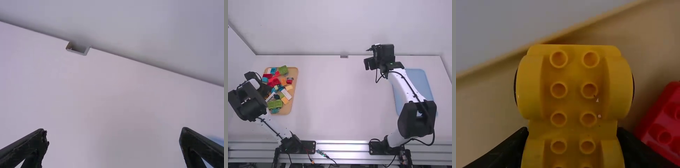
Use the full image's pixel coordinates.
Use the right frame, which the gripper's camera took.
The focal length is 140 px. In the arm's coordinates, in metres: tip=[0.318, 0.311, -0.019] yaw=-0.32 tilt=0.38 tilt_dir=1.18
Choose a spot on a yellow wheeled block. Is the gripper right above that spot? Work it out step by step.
Yellow wheeled block: pixel (573, 91)
Where the gripper would land: (571, 134)
Gap right in the picture ≈ 0.000 m
Gap up in the picture ≈ 0.033 m
Picture right, in the arm's axes = (cos(yaw), sin(yaw)) = (cos(-0.32), sin(-0.32)) = (0.949, -0.315)
Picture up, in the arm's axes = (-sin(yaw), cos(yaw)) = (0.315, 0.949)
Move = gap right · picture right + gap up · picture up = 0.000 · (0.949, -0.315) + 0.033 · (0.315, 0.949) = (0.010, 0.031) m
Goal = tip + move = (0.318, 0.311) + (0.010, 0.031) = (0.328, 0.342) m
Length of the move = √(0.010² + 0.031²) = 0.033 m
Lined up (within 0.02 m)? 0.033 ≥ 0.02, so no
